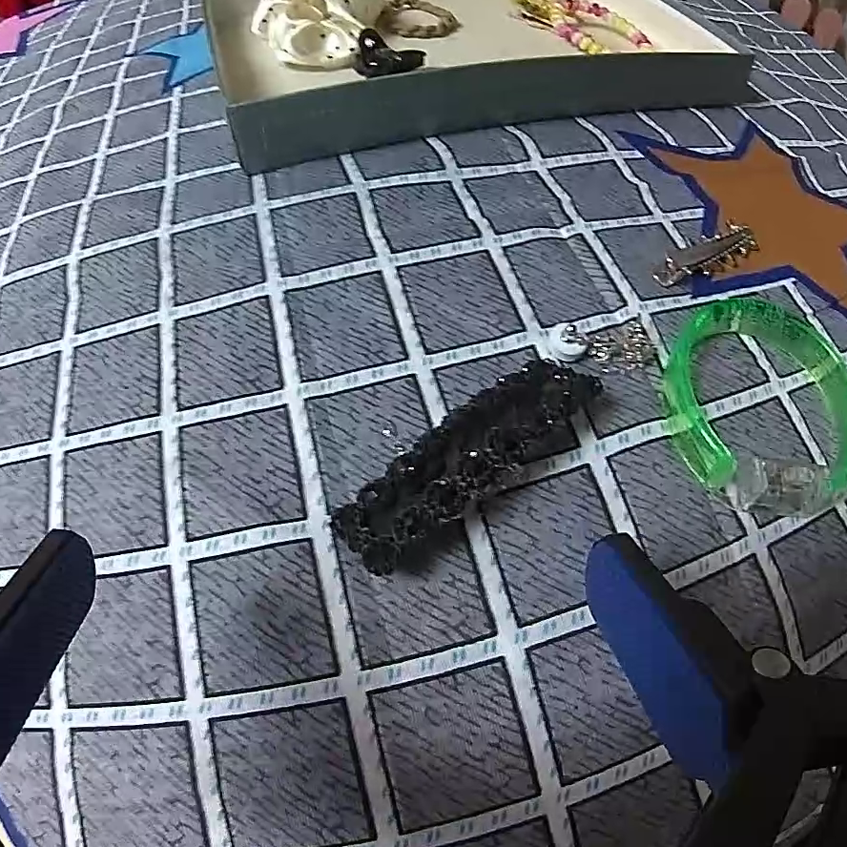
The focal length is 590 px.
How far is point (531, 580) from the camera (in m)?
0.136
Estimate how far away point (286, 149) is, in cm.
23.5
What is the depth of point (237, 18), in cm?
35.1
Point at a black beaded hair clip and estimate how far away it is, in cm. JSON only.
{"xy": [513, 422], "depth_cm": 15.4}
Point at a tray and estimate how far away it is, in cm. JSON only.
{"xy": [498, 69], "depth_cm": 22.3}
